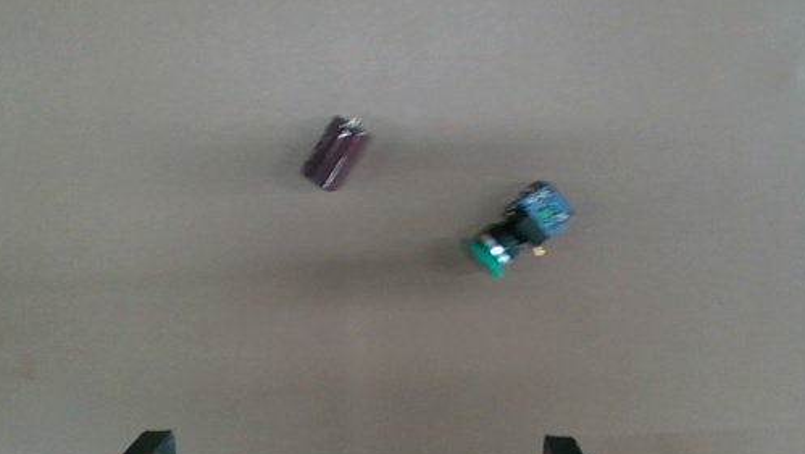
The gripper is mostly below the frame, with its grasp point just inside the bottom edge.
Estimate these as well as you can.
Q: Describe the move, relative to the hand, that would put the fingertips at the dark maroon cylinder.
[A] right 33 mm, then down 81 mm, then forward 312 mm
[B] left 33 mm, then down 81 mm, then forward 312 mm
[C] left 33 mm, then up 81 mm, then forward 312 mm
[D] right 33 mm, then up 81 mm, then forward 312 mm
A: C
